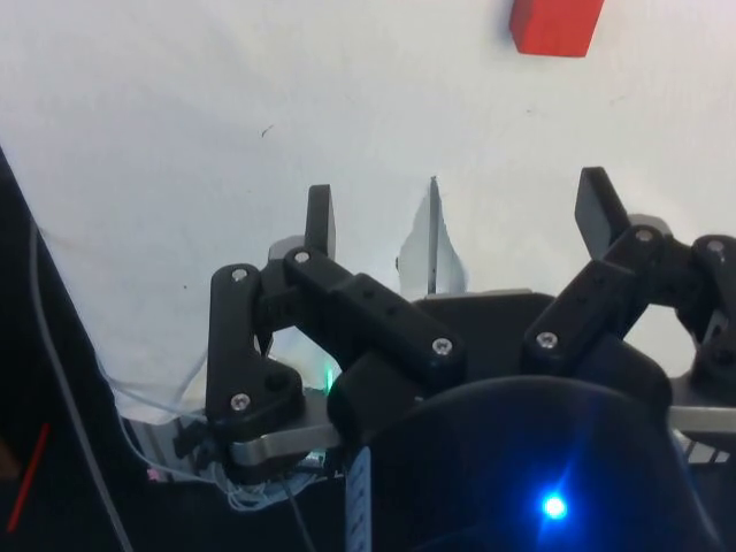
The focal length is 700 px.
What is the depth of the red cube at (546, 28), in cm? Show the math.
Real size ≈ 6.0 cm
Endpoints: (511, 28), (593, 28)
Size in the image = 593 - 511 = 82 px
Distance = focal length × real size / size in the image = 700 × 6.0 / 82 = 51.2 cm
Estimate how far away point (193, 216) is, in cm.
67.1
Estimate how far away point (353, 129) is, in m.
0.61
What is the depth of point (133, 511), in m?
1.00
